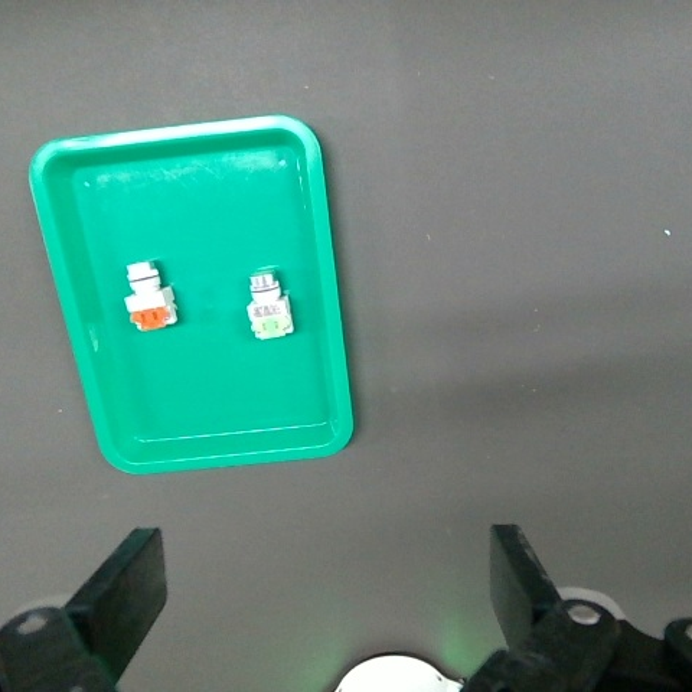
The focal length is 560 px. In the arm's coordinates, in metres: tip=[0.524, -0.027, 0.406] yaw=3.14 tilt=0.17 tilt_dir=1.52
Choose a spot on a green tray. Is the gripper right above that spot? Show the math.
Green tray: at (214, 202)
Where the gripper would land: (357, 308)
Gap right in the picture ≈ -0.135 m
Gap up in the picture ≈ 0.107 m
Picture right, in the arm's axes = (cos(yaw), sin(yaw)) = (cos(3.14), sin(3.14)) = (-1.000, 0.002)
Picture up, in the arm's axes = (-sin(yaw), cos(yaw)) = (-0.002, -1.000)
Move = gap right × picture right + gap up × picture up = -0.135 × (-1.000, 0.002) + 0.107 × (-0.002, -1.000) = (0.135, -0.107) m
Target = tip + move = (0.524, -0.027) + (0.135, -0.107) = (0.659, -0.134) m
Distance to move = √(0.135² + (-0.107)²) = 0.172 m
Lined up (within 0.02 m)? 0.172 ≥ 0.02, so no
